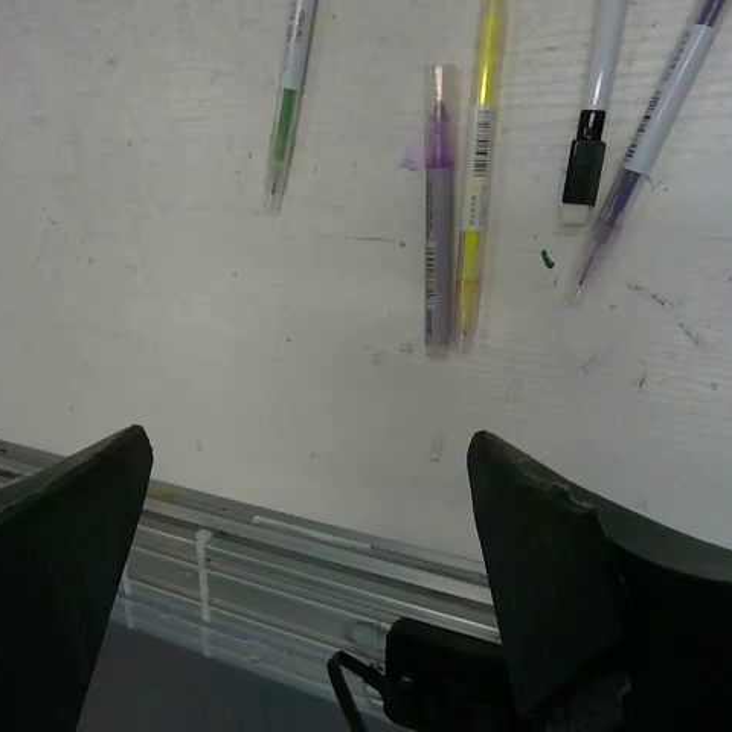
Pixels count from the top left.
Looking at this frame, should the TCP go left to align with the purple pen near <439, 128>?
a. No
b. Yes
a
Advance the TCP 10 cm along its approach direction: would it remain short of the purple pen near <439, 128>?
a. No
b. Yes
b
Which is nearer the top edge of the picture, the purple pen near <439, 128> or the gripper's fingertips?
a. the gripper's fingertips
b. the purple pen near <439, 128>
b
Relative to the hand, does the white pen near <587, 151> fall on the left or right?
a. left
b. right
b
